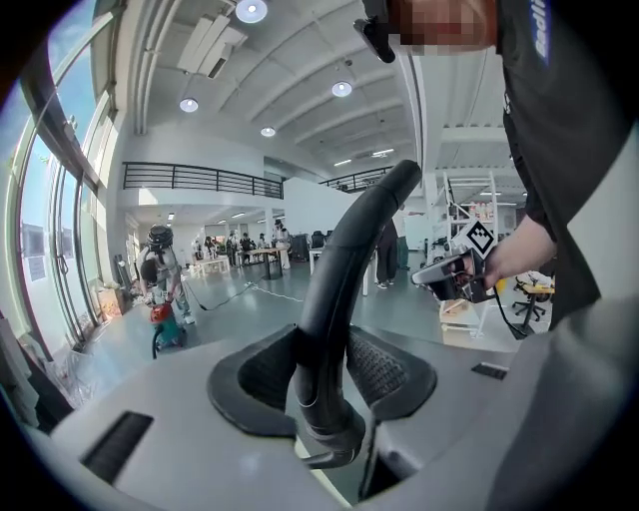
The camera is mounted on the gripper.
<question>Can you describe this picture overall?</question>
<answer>A fisheye view of a bright, high-ceilinged workspace shows a curved black part in front, a person holding a device on the right, and more people and tables in the background.</answer>
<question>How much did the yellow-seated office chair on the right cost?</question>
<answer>The photo can't show its price.</answer>
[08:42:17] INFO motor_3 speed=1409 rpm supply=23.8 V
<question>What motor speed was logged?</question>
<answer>1409 rpm</answer>
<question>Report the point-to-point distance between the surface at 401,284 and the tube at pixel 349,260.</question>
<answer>Looks like 10.3 ft.</answer>
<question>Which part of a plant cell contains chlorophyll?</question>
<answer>The chloroplasts</answer>
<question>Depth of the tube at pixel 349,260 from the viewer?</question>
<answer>I'd say 0.4 ft.</answer>
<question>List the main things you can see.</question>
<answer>Curved black handle, people, tables, ceiling lights, tall windows, railing, handheld device, chair</answer>
